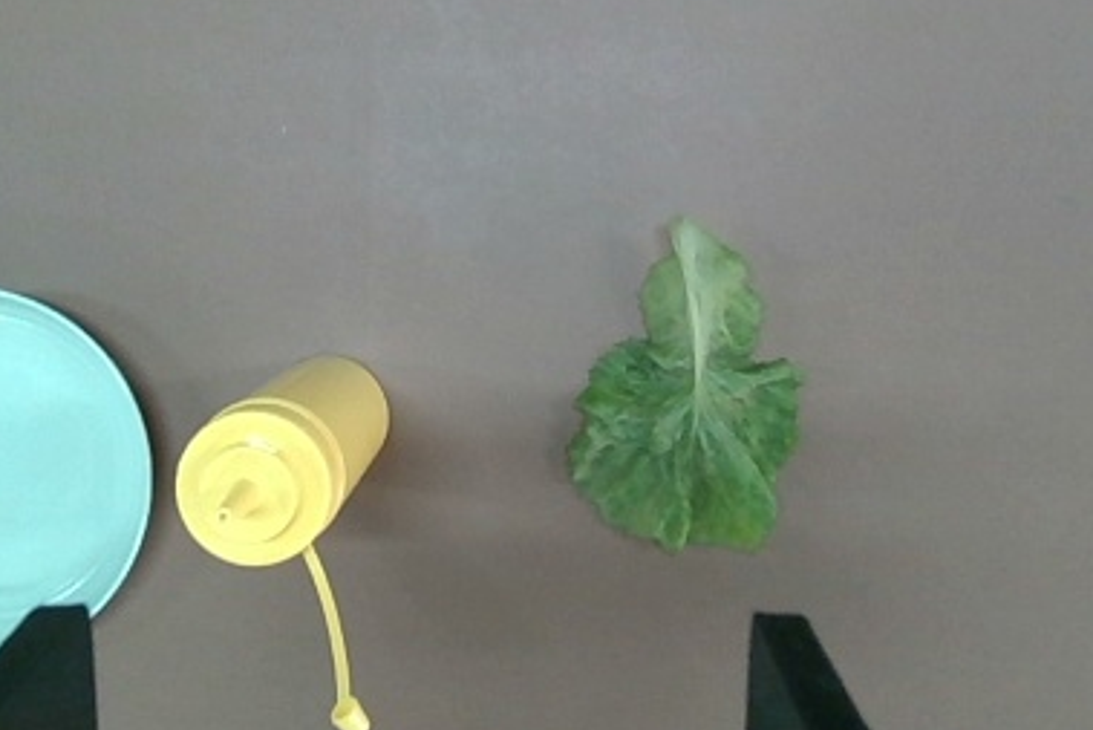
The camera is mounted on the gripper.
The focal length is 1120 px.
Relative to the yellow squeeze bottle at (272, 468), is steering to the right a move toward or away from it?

away from

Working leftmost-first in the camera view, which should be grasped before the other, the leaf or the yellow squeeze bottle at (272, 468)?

the yellow squeeze bottle

